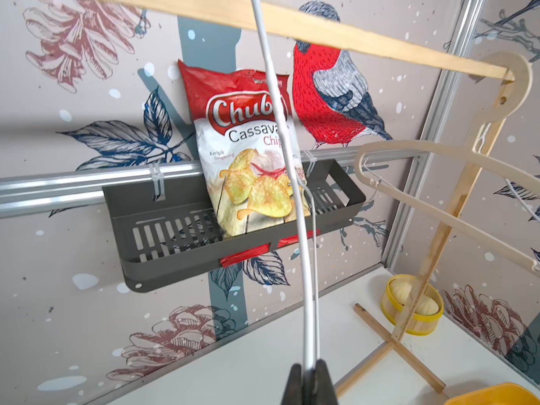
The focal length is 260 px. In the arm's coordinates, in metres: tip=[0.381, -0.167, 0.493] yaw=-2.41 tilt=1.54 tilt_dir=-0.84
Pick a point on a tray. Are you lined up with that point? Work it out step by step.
Tray: at (171, 245)
Going straight down, the gripper lands at: (303, 374)
Error right in the image ≈ -0.172 m
Error up in the image ≈ 0.247 m
Image right, in the arm's axes = (cos(yaw), sin(yaw)) = (cos(-2.41), sin(-2.41)) = (-0.744, -0.668)
Image up, in the arm's axes = (-sin(yaw), cos(yaw)) = (0.668, -0.744)
Move = error right · image right + error up · image up = -0.172 · (-0.744, -0.668) + 0.247 · (0.668, -0.744) = (0.293, -0.069) m
Goal = tip + move = (0.381, -0.167) + (0.293, -0.069) = (0.674, -0.236) m
Distance to move = √(0.293² + (-0.069)²) = 0.301 m
Lined up (within 0.02 m)? 0.301 ≥ 0.02, so no
